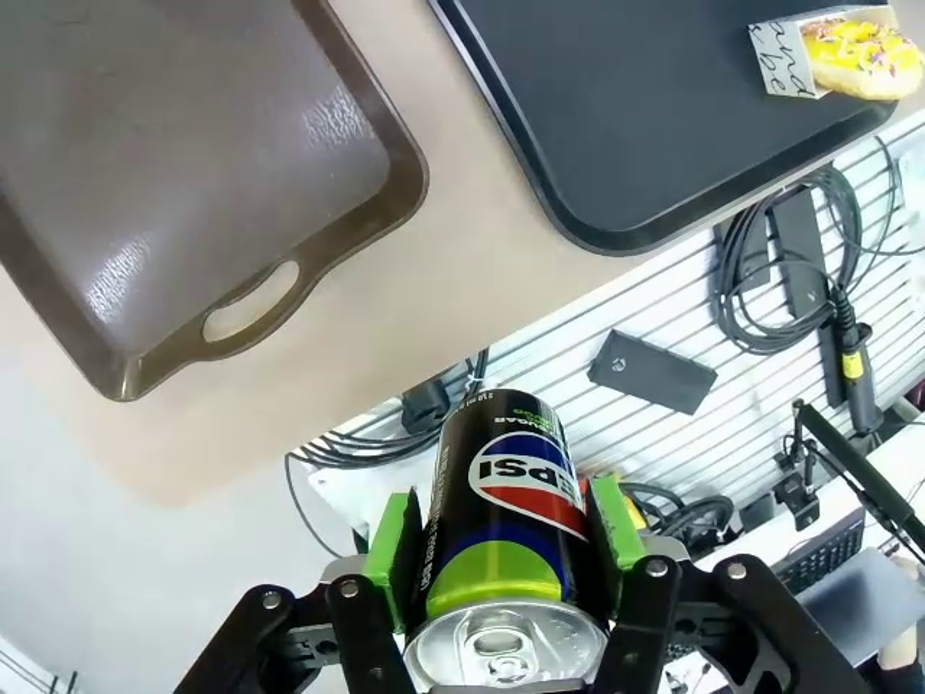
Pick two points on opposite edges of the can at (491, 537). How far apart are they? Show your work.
Actual size ≈ 4.0 cm
Edge pixels: (424, 541), (587, 533)
Apparent size = √((587 - 424)² + (541 - 533)²) = 163 px
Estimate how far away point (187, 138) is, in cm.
26.4
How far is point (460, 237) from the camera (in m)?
0.325
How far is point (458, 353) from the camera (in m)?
0.368
